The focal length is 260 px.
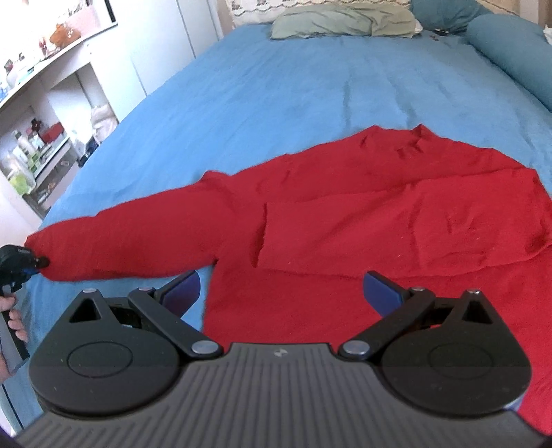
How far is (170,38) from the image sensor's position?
891 mm

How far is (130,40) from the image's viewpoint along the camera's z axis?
0.66 meters

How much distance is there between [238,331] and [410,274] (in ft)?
0.56

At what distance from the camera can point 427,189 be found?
290mm

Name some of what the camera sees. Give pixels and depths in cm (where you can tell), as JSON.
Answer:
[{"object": "blue bedsheet", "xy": [276, 85], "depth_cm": 58.1}, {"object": "pale green pillow", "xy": [345, 20], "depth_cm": 79.1}, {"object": "blue bolster", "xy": [510, 50]}]

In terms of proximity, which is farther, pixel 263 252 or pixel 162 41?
pixel 162 41

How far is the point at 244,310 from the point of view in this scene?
226 millimetres

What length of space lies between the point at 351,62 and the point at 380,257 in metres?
0.67

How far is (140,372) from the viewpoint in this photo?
0.04m

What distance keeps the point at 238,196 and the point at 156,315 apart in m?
0.26

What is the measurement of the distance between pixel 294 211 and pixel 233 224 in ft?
0.24

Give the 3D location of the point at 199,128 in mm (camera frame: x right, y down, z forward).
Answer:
(-163, -183, 481)

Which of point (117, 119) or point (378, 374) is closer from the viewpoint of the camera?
point (378, 374)

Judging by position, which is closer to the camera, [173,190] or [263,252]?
[263,252]

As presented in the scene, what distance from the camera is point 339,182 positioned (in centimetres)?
32.1

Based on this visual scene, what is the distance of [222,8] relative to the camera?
3.804 feet

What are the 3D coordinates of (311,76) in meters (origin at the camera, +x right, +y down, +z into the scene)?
(0.083, -0.373, 0.597)

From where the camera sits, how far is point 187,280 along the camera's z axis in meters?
0.11
